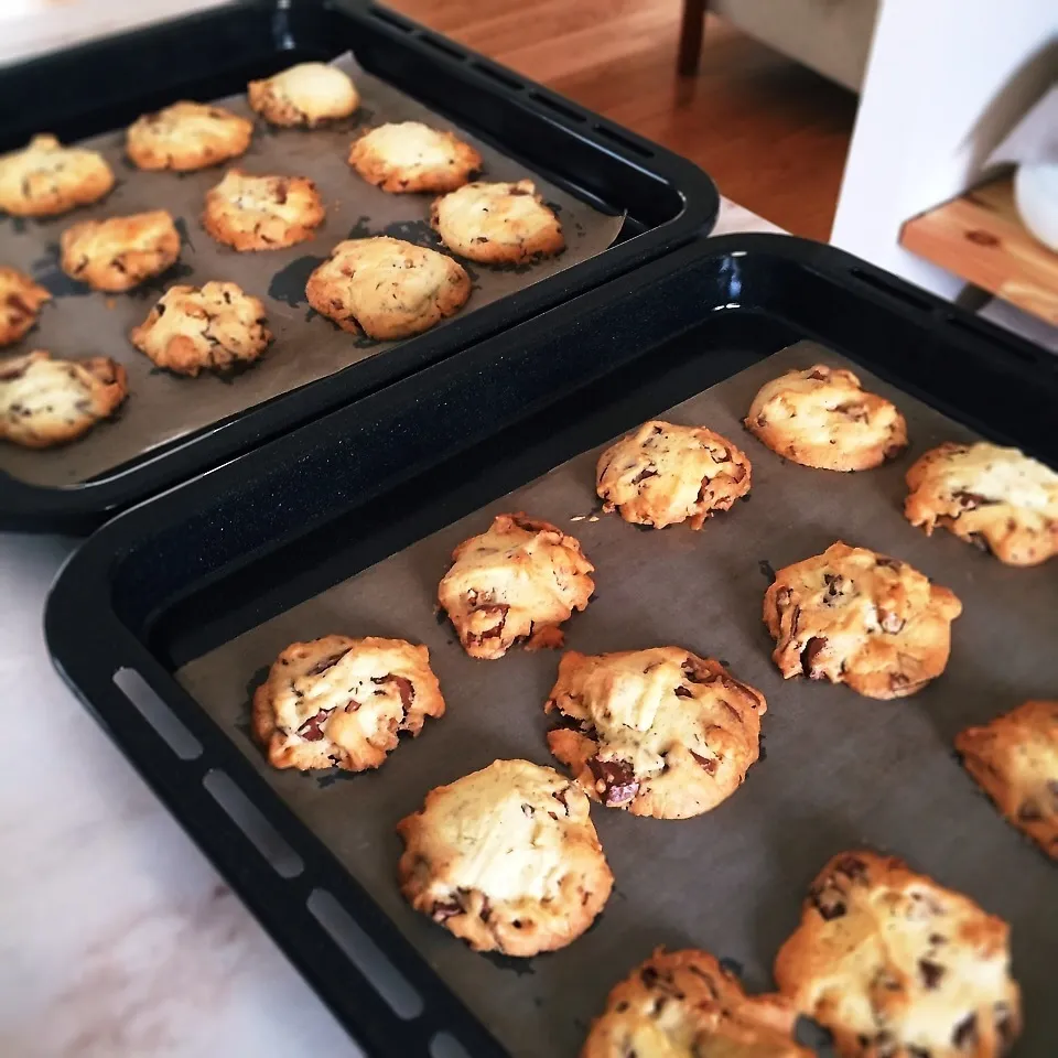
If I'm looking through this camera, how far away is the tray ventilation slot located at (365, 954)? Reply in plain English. Somewhere near 44.1 centimeters.
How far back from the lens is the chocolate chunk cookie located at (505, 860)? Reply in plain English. The depth is 46.5 centimeters.
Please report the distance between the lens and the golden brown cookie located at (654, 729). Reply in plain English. 49.8 centimeters.
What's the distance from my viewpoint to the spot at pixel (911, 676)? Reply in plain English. About 51.2 centimeters from the camera.
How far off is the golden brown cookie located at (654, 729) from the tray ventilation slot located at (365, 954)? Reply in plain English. Looks like 11.2 centimeters.
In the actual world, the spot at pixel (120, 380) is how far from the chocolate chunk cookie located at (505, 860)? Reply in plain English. ~25.3 centimeters
